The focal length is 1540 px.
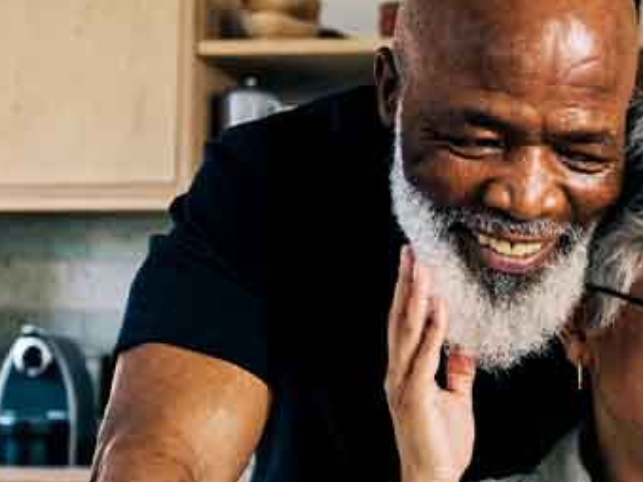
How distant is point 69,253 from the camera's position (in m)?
3.93

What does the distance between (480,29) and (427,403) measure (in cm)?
40

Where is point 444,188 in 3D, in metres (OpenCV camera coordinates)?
(0.12, -0.05, 1.43)

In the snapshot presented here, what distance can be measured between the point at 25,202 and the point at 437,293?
8.06 ft

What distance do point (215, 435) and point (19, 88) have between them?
2215mm

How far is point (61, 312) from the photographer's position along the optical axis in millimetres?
3914

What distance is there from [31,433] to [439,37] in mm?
2295

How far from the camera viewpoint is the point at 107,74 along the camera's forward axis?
357 centimetres

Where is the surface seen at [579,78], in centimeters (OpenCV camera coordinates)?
(23, -14, 135)

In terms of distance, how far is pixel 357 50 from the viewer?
136 inches

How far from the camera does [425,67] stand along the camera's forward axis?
1427mm

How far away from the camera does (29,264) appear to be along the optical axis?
12.9 ft

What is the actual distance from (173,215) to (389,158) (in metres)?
0.25

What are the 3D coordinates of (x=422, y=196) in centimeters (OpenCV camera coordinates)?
(10, -4, 146)

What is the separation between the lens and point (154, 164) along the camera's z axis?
3.52 metres

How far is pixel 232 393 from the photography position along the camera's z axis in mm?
1575

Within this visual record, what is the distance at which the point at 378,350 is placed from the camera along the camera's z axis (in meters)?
1.66
